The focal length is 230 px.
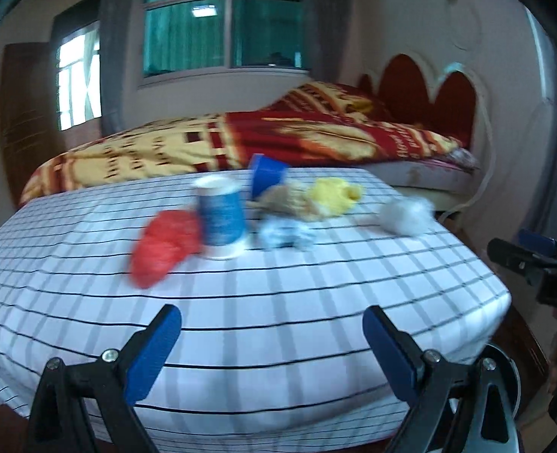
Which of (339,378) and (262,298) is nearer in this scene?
(339,378)

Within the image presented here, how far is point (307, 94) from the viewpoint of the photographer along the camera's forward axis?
1.52 meters

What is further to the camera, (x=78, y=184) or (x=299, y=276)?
(x=78, y=184)

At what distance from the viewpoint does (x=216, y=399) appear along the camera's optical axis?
0.411ft

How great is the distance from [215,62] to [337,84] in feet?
3.56

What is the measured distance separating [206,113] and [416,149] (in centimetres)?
173.0

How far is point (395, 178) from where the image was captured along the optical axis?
0.73m

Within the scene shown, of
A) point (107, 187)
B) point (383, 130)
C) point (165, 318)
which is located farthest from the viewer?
point (383, 130)

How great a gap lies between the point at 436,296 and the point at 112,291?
361 mm

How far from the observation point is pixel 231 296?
0.699 feet

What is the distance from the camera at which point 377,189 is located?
48.1 cm

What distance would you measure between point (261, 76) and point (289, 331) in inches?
83.49

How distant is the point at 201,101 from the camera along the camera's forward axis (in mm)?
1745

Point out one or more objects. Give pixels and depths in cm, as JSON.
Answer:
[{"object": "trash", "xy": [235, 219], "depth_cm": 25.0}]

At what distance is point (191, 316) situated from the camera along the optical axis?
0.19m

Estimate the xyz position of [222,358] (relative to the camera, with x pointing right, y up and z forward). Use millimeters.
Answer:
(-42, -100, 154)

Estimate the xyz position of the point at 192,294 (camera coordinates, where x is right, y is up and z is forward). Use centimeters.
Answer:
(-8.6, -6.7, 21.3)

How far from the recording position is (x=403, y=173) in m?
0.73
